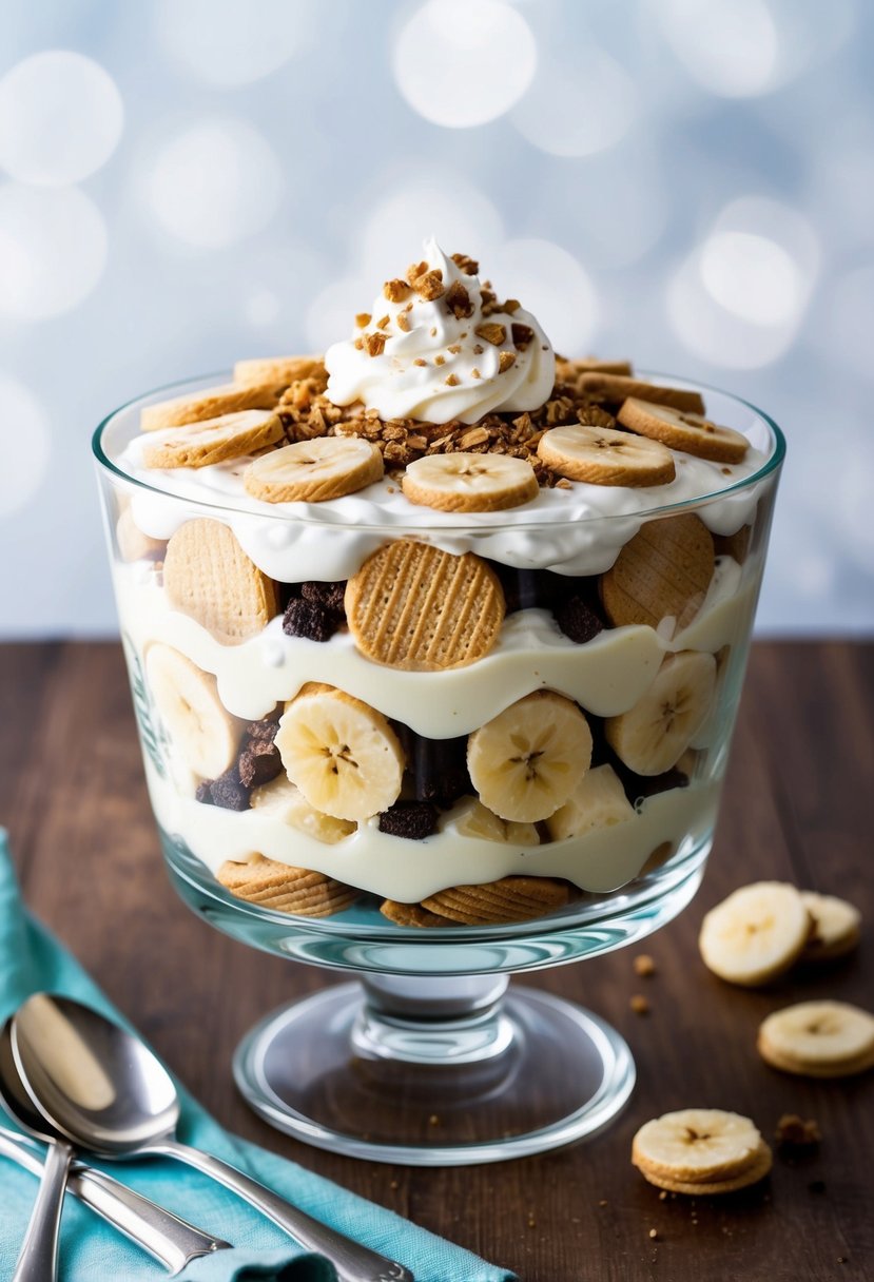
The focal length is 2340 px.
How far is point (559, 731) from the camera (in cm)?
60.4
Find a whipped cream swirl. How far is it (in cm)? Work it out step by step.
Pixel: (442, 350)
Edge pixels: (327, 350), (550, 350)
Span in the image = 550 - 327 = 223 px
Physical span: about 6.3 cm
Depth = focal length * physical span / span in the image = 2340 * 6.3 / 223 = 66.1 cm
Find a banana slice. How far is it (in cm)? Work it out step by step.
Pixel: (340, 753)
Edge pixels: (296, 698), (386, 809)
Span in the image = sqrt((386 - 296)^2 + (809 - 698)^2) = 143 px
Physical span: about 3.7 cm
Depth = focal length * physical span / span in the image = 2340 * 3.7 / 143 = 60.5 cm
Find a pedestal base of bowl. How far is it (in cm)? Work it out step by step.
Pixel: (433, 1072)
Edge pixels: (233, 1068), (634, 1075)
Span in the image = sqrt((634 - 233)^2 + (1075 - 1068)^2) = 401 px
Physical span: about 12.4 cm
Depth = focal length * physical span / span in the image = 2340 * 12.4 / 401 = 72.4 cm
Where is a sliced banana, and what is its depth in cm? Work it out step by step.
Pixel: (605, 457)
Edge pixels: (537, 445), (674, 468)
Span in the image = sqrt((674 - 537)^2 + (468 - 445)^2) = 139 px
Physical span: about 3.7 cm
Depth = focal length * physical span / span in the image = 2340 * 3.7 / 139 = 62.3 cm
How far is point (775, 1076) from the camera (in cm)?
72.2
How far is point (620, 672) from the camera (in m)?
0.610
